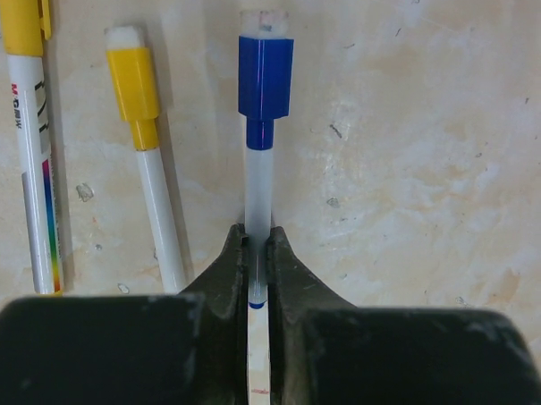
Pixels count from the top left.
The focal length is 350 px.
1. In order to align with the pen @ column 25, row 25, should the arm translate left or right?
left
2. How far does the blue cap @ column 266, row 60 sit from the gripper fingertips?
7.7 cm
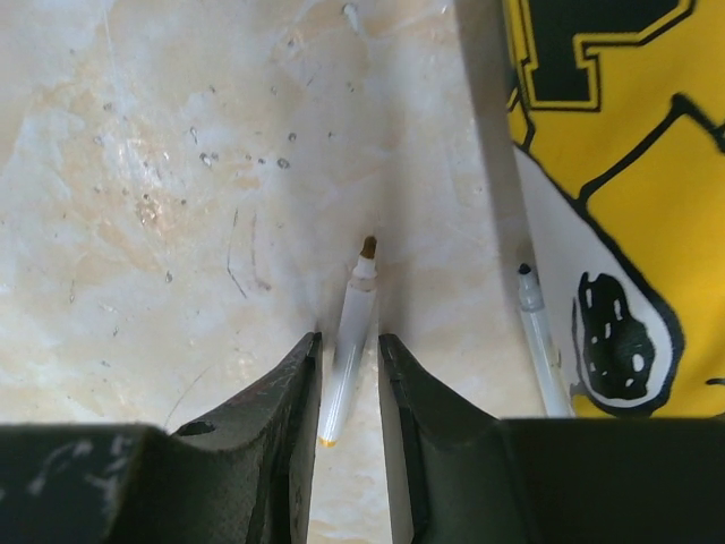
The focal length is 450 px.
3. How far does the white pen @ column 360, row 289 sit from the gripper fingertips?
2.0 cm
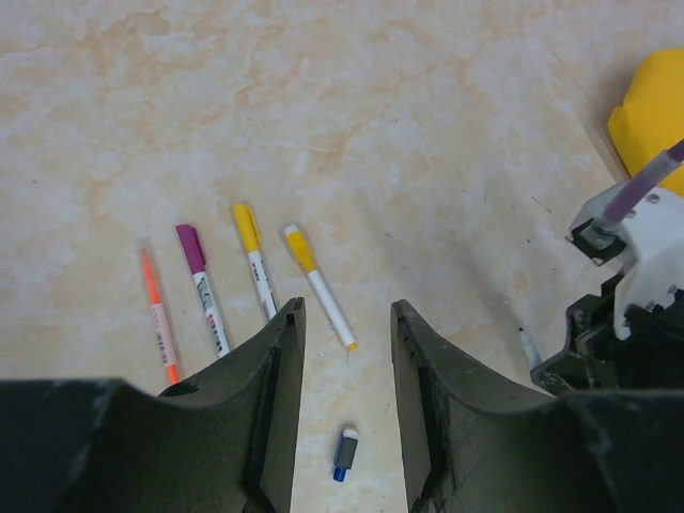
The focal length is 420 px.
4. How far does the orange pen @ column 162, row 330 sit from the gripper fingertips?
22.4 cm
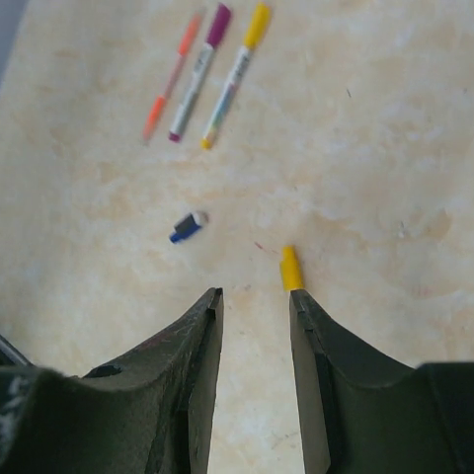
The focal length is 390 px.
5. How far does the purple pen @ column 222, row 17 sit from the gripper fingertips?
32.7 cm
